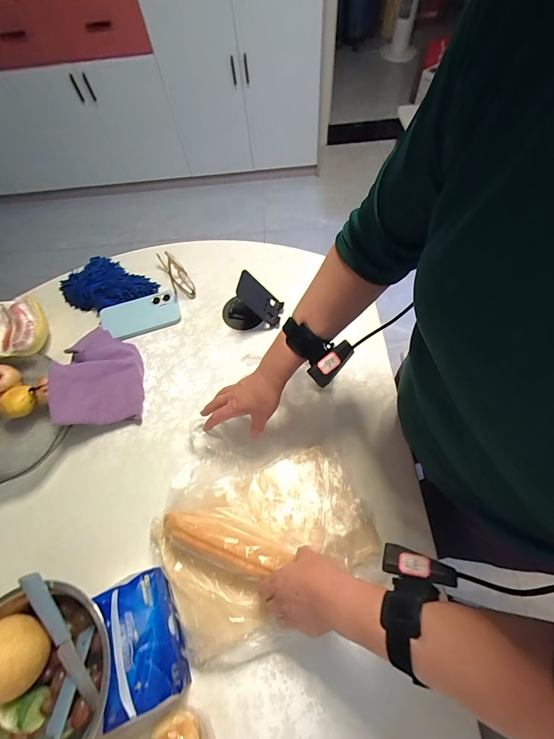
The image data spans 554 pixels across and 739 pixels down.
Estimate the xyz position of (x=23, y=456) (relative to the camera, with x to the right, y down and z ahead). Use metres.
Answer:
(-0.451, 0.156, 0.583)

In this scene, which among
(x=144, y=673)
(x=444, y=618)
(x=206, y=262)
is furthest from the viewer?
(x=206, y=262)

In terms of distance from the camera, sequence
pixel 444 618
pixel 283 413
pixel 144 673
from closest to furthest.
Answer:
pixel 444 618 → pixel 144 673 → pixel 283 413

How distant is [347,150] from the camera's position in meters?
2.055

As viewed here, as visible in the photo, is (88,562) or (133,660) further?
(88,562)

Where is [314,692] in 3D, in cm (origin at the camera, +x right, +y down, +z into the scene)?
(4.9, 42.1, 42.6)

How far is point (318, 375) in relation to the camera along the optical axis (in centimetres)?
45.8

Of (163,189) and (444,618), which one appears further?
(163,189)

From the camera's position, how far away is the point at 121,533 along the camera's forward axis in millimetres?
547

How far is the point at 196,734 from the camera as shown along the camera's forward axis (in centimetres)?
39.0

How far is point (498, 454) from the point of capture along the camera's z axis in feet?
0.857

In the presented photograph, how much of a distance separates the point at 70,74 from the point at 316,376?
76.37 inches

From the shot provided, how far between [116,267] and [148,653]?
2.403 ft

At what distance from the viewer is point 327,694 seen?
0.425m

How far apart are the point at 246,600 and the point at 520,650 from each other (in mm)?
328

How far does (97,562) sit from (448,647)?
0.513 m

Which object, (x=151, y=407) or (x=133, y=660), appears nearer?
(x=133, y=660)

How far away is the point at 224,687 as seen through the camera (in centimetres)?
43.4

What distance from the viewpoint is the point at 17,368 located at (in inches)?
24.93

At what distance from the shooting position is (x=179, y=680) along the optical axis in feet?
1.321

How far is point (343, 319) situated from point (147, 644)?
478 mm

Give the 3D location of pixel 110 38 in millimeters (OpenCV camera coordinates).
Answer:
(-712, -1418, 1401)

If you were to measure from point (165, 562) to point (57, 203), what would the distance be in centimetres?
220.5
